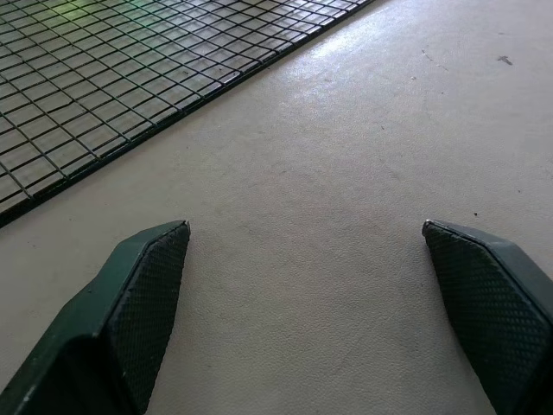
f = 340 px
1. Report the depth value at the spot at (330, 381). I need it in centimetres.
8 centimetres
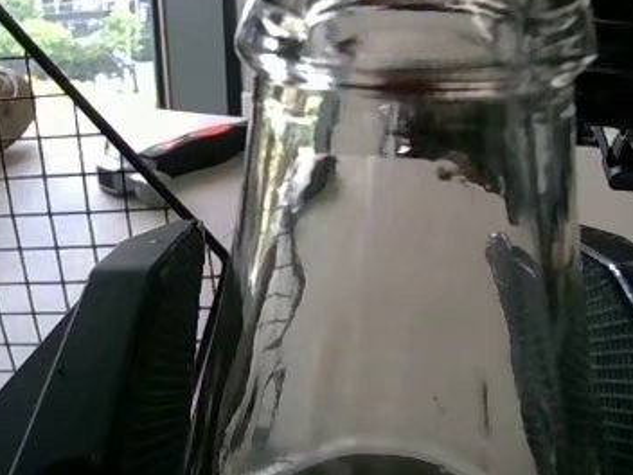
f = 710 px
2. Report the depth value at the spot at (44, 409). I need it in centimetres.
6 centimetres
